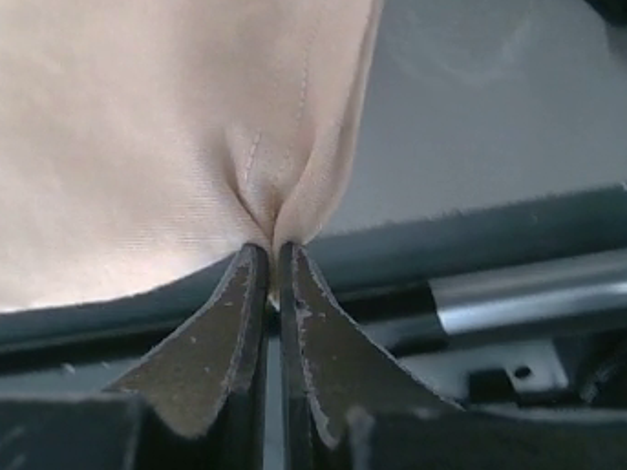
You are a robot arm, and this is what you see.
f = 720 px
Question: Let me know the depth of the tan cloth at (41, 11). Measure in cm. No need to be exact.
Answer: 21

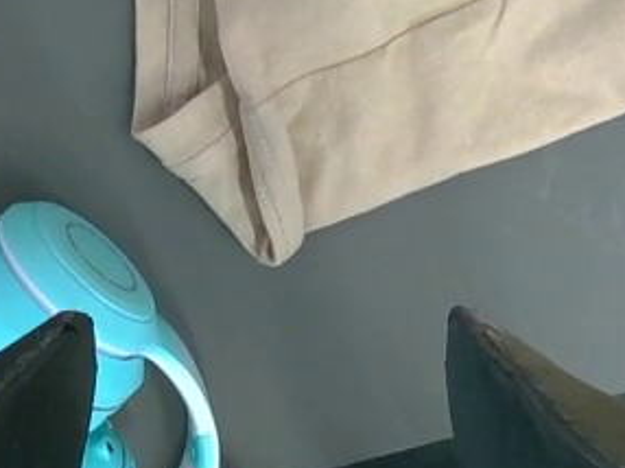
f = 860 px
Question: Let me know the depth of the surface at (512, 182). Measure in cm. No need to be exact.
Answer: 34

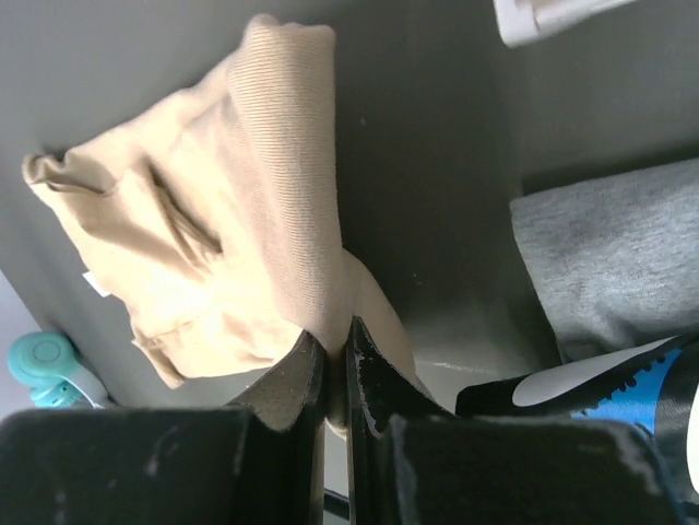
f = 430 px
Question: Let me know the depth of the surface at (279, 187). Measure in cm. No need to be exact.
Answer: 11

